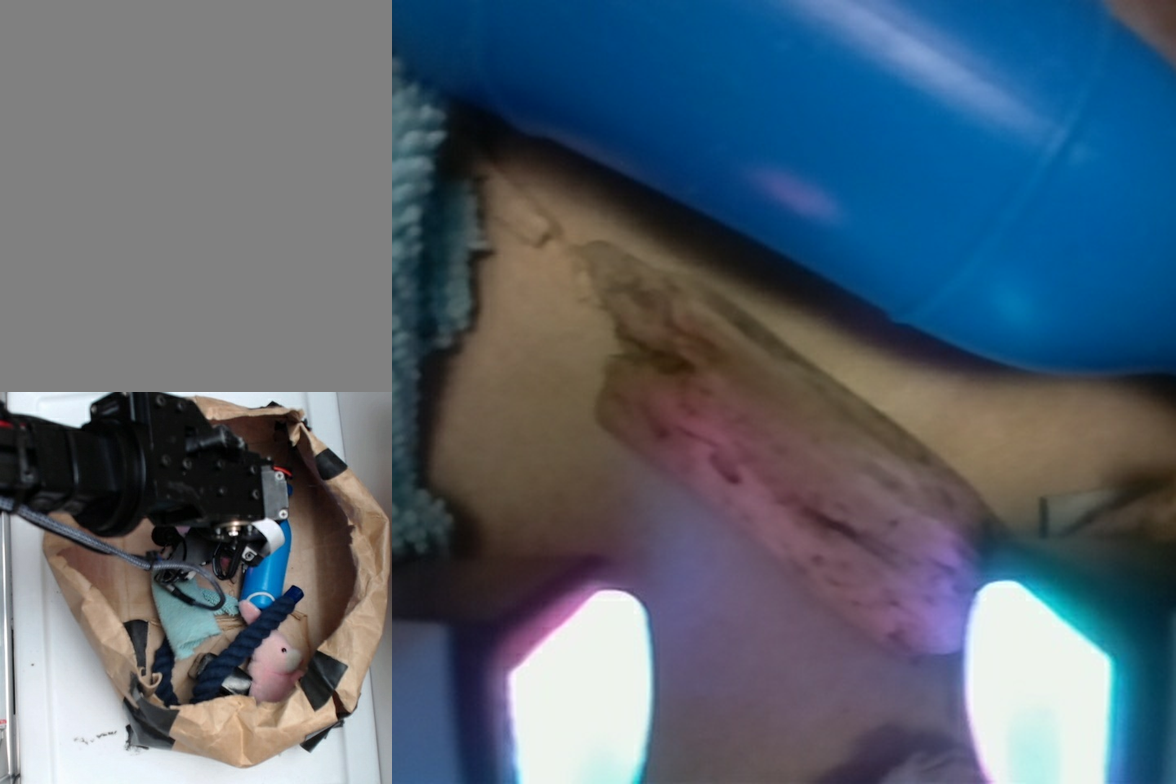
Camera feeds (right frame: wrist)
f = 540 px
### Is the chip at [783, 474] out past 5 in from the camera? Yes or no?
No.

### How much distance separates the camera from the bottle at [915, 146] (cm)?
The camera sees the bottle at [915, 146] at a depth of 4.0 cm.

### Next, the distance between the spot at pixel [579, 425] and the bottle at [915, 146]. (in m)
The real-world distance between the spot at pixel [579, 425] and the bottle at [915, 146] is approximately 0.051 m.

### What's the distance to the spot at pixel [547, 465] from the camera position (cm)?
The spot at pixel [547, 465] lies at roughly 6.8 cm from the camera.

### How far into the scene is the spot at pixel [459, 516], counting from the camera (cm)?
In this image, the depth of the spot at pixel [459, 516] is roughly 6.8 cm.

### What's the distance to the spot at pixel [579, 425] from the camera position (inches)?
The spot at pixel [579, 425] has a depth from the camera of 2.7 in.

